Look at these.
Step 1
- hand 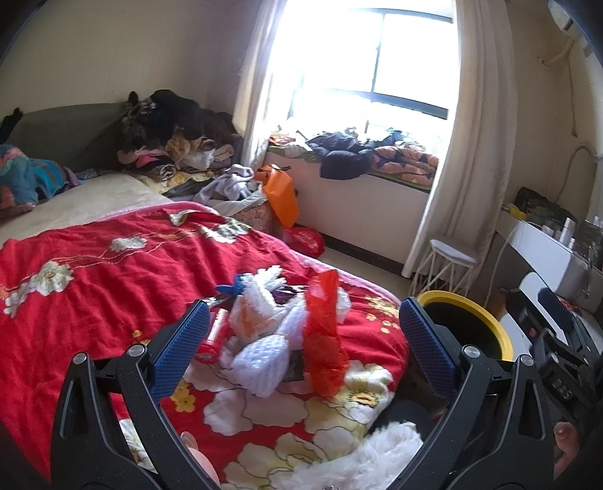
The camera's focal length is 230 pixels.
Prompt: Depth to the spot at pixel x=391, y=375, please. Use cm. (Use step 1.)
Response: 28.2

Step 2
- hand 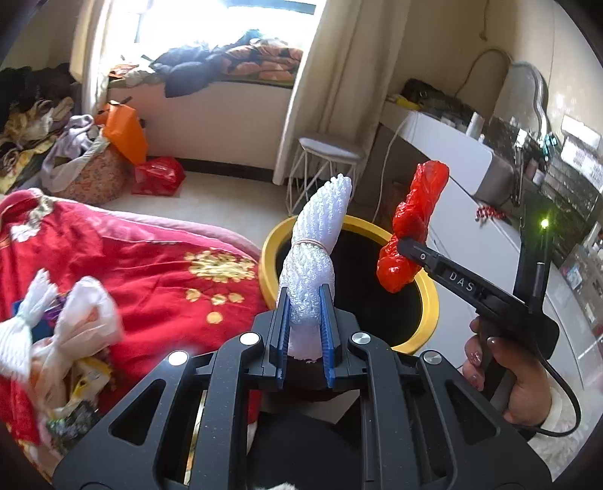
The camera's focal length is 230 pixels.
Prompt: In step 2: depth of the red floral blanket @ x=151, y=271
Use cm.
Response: 25.7

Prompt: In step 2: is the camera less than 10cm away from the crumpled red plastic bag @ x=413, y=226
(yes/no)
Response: no

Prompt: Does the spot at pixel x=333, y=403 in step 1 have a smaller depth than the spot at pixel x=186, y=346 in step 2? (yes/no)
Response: no

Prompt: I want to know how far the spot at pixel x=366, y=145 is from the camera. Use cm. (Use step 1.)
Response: 153.4

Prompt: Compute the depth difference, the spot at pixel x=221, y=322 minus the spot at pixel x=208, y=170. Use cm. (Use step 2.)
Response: -124.5

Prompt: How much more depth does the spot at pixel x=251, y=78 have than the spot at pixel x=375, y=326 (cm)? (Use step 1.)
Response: 124.6

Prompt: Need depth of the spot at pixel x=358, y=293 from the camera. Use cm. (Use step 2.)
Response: 44.2

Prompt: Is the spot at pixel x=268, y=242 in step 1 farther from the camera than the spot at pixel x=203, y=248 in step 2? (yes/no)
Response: yes

